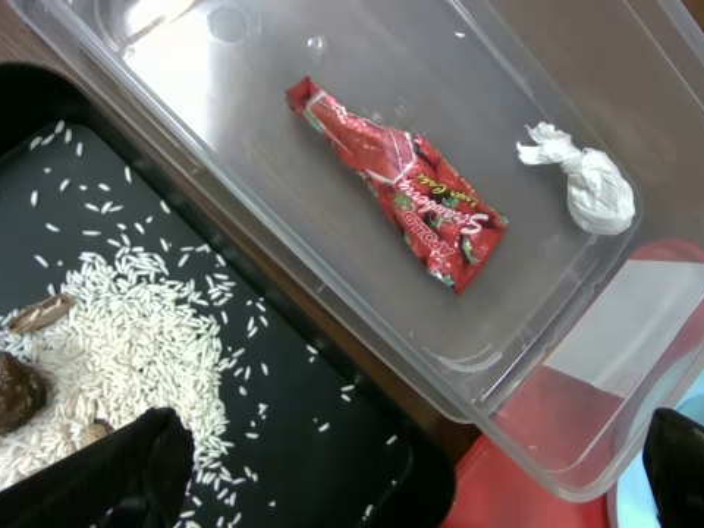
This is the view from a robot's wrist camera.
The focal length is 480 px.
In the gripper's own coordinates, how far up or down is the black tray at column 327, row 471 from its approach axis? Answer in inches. 5.2in down
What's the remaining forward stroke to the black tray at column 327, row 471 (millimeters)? 104mm
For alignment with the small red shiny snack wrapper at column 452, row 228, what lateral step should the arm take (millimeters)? 19mm right
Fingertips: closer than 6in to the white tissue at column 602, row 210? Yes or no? No
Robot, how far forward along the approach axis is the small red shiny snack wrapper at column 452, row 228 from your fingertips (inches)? 6.8in
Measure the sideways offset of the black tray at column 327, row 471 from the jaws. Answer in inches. 1.8in left
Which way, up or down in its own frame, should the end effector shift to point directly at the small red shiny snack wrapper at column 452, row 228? Down
